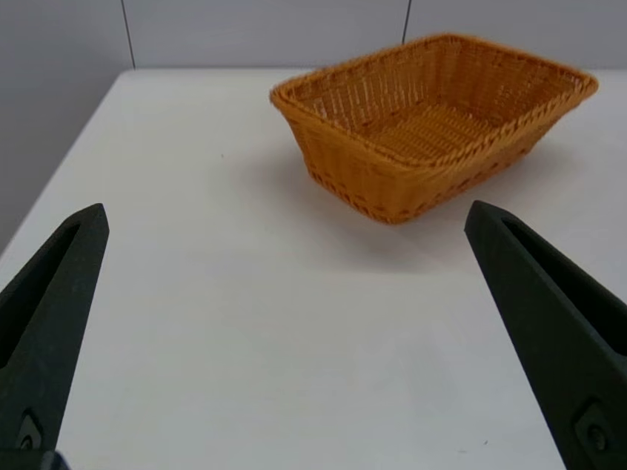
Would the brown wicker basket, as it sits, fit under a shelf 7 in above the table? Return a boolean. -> true
